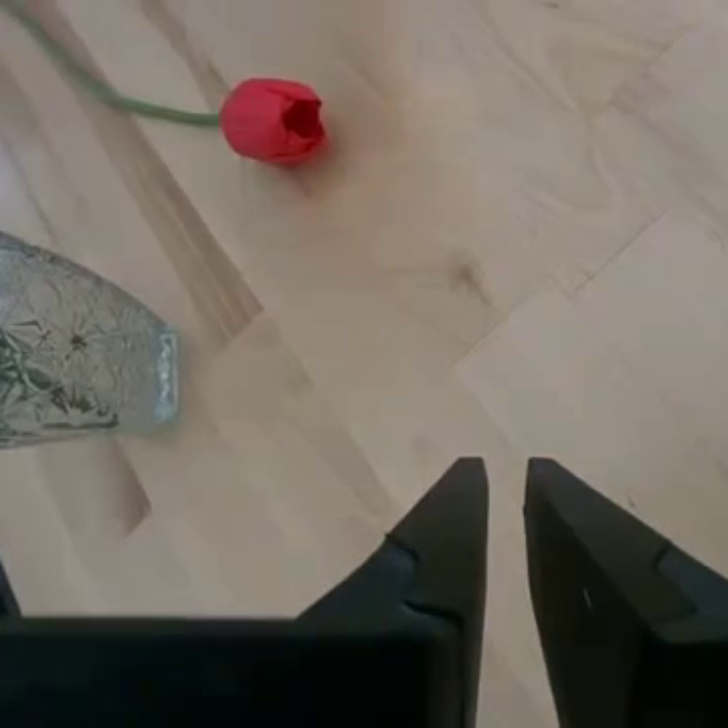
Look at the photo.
How wide is the red tulip, so I know how far to open the claw?
1.6 in

